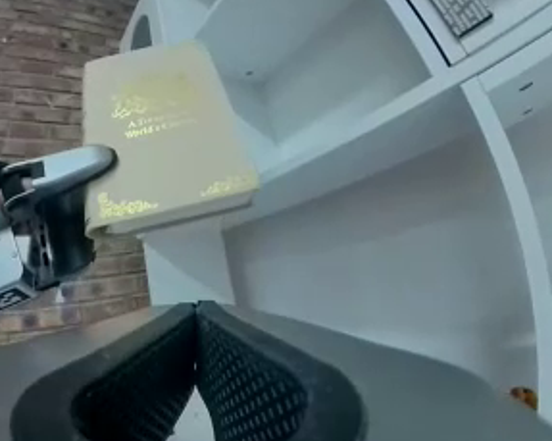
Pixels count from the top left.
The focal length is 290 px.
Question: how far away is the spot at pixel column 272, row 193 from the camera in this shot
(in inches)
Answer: 18.6 inches

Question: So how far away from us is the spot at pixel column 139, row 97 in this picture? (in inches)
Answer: 10.1 inches

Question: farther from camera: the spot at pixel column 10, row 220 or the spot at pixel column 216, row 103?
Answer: The spot at pixel column 216, row 103

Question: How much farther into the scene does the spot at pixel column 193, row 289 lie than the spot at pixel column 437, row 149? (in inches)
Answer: 10.3 inches

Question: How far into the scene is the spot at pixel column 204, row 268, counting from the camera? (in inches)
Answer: 30.8 inches

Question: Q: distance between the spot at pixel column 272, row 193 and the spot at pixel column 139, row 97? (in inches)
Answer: 10.5 inches

